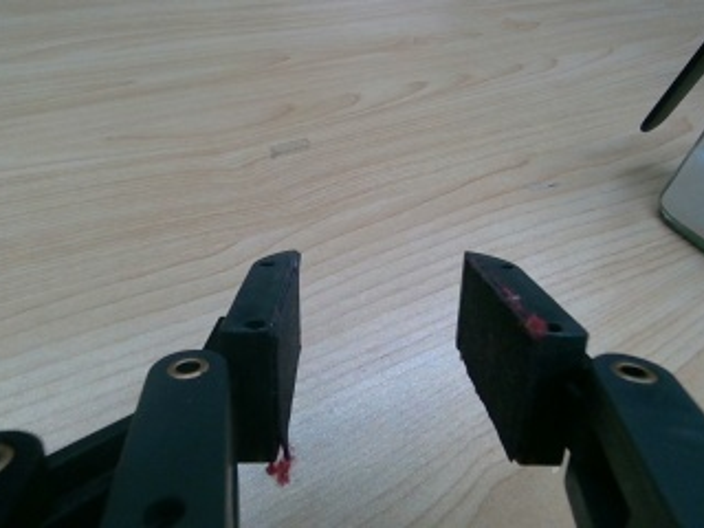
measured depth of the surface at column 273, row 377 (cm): 7
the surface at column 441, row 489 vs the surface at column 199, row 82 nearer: surface at column 441, row 489
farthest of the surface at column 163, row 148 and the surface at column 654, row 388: surface at column 163, row 148
